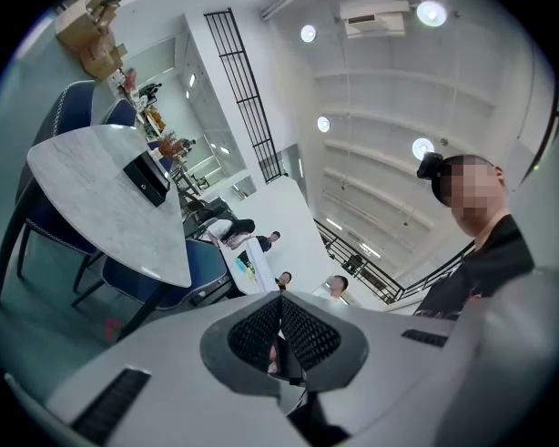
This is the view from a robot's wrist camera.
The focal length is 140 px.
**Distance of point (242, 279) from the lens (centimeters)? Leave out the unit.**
125.7

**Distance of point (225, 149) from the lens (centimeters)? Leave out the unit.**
474.5

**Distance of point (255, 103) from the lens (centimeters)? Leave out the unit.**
335.8

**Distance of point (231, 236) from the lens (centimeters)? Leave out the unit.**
183.0

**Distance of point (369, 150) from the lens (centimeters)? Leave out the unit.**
389.1

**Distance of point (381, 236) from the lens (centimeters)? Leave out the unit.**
528.0

